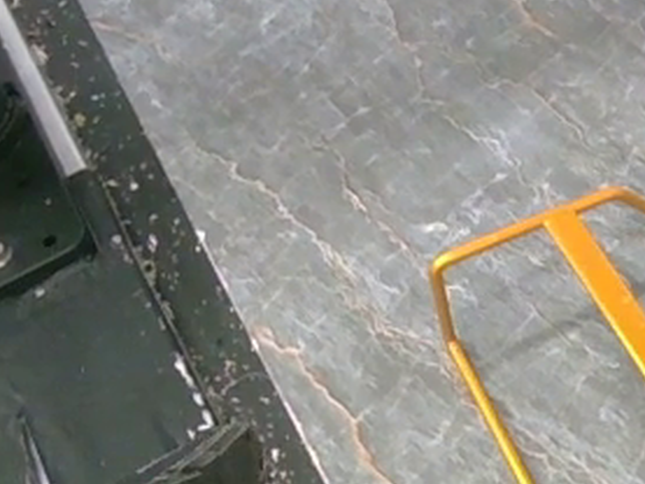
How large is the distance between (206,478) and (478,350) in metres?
0.253

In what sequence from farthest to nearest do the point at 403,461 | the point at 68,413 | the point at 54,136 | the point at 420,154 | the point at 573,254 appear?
the point at 54,136 → the point at 420,154 → the point at 68,413 → the point at 403,461 → the point at 573,254

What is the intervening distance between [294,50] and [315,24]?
0.019m

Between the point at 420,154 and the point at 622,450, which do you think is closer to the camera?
the point at 622,450

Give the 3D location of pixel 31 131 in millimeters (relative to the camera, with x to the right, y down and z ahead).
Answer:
(-126, -48, 501)

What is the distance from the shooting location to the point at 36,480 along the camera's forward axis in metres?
0.390

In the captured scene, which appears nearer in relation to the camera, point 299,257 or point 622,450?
point 622,450

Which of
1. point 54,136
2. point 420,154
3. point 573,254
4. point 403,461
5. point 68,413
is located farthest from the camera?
point 54,136

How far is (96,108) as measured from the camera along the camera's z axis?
518 millimetres

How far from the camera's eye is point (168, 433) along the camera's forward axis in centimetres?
38.9

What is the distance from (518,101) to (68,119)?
0.702ft

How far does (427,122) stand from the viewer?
0.452 m

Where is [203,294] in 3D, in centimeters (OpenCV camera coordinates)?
(-4.5, 2.2, 42.8)

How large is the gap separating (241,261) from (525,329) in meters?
0.125

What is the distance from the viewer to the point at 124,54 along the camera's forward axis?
1.755 feet

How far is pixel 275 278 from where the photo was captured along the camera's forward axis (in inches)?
16.63

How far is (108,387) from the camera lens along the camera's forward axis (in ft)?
1.343

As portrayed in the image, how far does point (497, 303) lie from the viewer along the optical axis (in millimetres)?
384

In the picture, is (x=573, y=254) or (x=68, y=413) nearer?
(x=573, y=254)

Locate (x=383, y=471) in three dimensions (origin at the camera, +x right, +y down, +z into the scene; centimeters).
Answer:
(2.2, 8.1, 35.5)

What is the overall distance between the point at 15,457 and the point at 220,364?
0.080 m

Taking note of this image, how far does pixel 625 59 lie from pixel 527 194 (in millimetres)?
87

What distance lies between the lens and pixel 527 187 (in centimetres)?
41.4
